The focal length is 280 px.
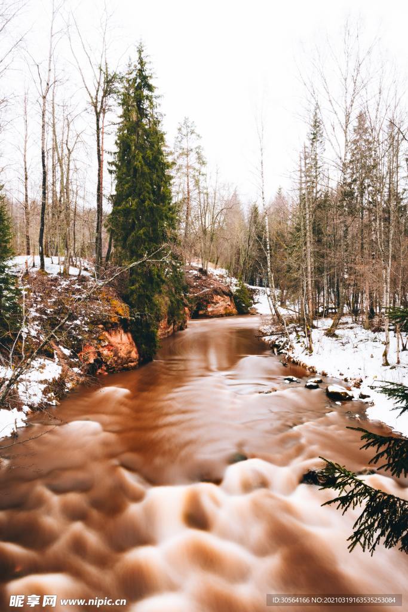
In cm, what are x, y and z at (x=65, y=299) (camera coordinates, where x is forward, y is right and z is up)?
(1080, -529, 24)

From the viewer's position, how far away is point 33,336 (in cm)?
838

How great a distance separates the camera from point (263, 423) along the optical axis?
7188mm

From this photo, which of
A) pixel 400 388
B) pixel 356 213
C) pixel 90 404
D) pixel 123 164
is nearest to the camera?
pixel 400 388

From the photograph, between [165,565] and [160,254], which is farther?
[160,254]

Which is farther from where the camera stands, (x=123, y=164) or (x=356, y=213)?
(x=356, y=213)

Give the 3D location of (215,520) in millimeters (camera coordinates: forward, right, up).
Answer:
(4402, 186, -3329)

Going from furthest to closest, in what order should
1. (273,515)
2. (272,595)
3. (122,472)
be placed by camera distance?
(122,472) > (273,515) > (272,595)

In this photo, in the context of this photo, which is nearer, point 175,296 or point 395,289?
point 395,289

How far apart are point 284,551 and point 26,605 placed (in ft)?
10.4

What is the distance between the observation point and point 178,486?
5.02 metres

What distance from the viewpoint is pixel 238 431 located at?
6.77m

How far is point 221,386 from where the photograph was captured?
9.93 metres

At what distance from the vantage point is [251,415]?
761 cm

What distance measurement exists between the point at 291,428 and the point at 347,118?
12793mm

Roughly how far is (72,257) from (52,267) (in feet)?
14.7

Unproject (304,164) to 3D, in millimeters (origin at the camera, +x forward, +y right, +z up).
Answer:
(13070, 4660, 6549)

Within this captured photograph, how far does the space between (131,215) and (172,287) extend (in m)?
6.08

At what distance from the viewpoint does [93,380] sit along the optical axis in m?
9.45

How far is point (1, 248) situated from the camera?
30.5 feet

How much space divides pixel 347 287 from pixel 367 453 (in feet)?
33.7

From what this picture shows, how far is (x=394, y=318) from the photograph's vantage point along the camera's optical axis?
2180 millimetres

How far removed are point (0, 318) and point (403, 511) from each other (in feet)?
27.1
